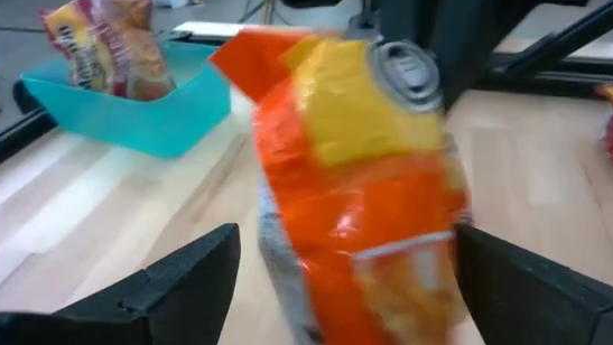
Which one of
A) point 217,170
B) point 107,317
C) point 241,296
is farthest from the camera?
point 217,170

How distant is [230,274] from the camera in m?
0.10

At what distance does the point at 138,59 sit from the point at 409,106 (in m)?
0.38

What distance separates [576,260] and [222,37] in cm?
51.2

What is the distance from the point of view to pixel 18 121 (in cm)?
38.9

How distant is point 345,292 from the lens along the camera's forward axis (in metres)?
0.08

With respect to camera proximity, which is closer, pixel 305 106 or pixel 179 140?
pixel 305 106

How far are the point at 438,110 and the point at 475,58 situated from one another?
1.09 inches

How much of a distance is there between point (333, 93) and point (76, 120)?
1.263 ft

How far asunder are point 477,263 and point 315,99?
5.8cm

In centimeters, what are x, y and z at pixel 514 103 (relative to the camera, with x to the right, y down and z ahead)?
(22.8, -7.5, 39.0)

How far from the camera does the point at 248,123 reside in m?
0.39

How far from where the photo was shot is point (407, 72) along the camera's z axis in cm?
9.1

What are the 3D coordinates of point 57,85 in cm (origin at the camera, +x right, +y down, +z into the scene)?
(-23.8, -8.3, 35.0)

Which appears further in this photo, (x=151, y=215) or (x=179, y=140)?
(x=179, y=140)

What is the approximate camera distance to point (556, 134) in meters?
0.34

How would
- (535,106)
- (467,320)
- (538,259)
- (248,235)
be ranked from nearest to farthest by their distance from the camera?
(538,259) < (467,320) < (248,235) < (535,106)

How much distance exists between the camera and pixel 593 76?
1.287 feet

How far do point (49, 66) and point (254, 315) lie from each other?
35.0cm

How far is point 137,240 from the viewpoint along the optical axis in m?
0.28

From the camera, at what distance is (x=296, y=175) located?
0.08m

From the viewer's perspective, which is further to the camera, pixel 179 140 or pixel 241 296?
pixel 179 140

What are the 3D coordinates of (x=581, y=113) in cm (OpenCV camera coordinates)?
(28.7, -6.1, 37.0)
